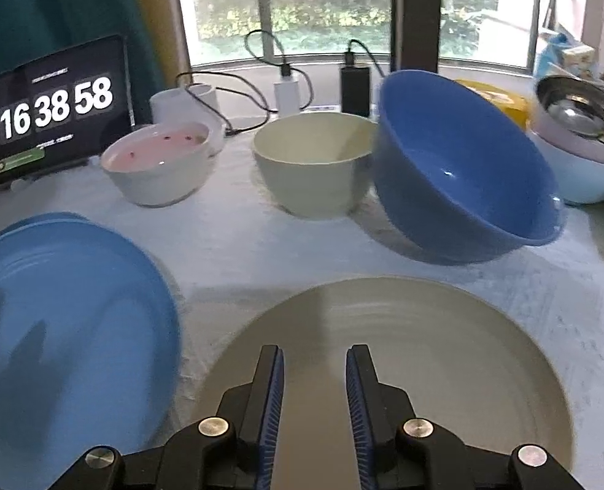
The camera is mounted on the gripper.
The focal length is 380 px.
For this image, determine the depth of the spot at x=85, y=170. -> 45.9 cm.
is the camera less than 10 cm away from the spot at x=77, y=270 -> No
I need the actual distance from the spot at x=85, y=170 to the spot at x=77, y=270, not the on-screen one. -> Close to 25.6 cm.
Does the camera see the spot at x=226, y=112 at a greater distance than the spot at x=243, y=411? -> Yes
Camera-wise, the spot at x=229, y=292 or the spot at x=241, y=243, which is closer? -> The spot at x=229, y=292 is nearer the lens.
Checking: how far is the spot at x=243, y=411 from the spot at x=429, y=3? -> I get 63.0 cm.
Need depth of the spot at x=429, y=3 from the camera. -> Maybe 49.2 cm.
